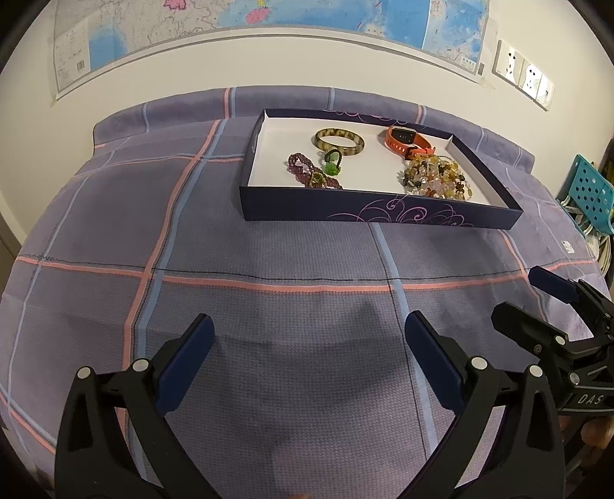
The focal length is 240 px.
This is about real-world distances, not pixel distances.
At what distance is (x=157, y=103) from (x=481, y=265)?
0.520 metres

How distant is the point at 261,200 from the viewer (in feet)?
0.533

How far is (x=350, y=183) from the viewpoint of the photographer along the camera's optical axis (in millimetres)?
219

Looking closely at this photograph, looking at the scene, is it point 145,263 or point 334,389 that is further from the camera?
point 145,263

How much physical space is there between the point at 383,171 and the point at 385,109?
19.1 cm

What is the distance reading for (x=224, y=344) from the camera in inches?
4.54

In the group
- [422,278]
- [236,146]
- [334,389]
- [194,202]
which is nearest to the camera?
[334,389]

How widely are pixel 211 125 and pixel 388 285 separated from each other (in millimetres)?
307

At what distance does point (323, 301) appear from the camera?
0.458ft

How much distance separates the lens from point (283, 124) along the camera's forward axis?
28.2cm

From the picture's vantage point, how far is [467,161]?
27.4cm

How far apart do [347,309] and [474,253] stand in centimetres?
13.7

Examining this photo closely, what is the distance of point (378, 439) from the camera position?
0.088 metres

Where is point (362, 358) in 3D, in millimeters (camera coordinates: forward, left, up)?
(118, -30, -61)

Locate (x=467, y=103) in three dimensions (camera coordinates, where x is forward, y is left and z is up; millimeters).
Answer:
(330, -325, 295)

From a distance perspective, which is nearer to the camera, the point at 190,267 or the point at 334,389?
the point at 334,389

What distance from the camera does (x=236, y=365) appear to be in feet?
0.357

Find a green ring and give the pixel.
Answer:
(331, 162)
